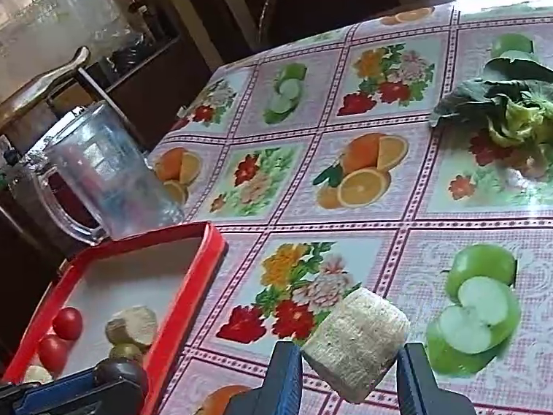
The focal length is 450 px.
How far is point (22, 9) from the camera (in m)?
1.170
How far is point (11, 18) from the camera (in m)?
1.153
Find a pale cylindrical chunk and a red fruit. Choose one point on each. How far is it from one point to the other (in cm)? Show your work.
Pale cylindrical chunk: at (352, 351), depth ≈ 11.9 cm
Red fruit: at (68, 321), depth ≈ 35.8 cm
Gap in the image plane ≈ 26.3 cm
Depth gap = 35.8 - 11.9 = 23.9 cm
Straight-line distance = √(gap in the image plane² + depth gap²) = √(26.3² + 23.9²) = 35.5 cm
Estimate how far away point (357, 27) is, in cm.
48.4
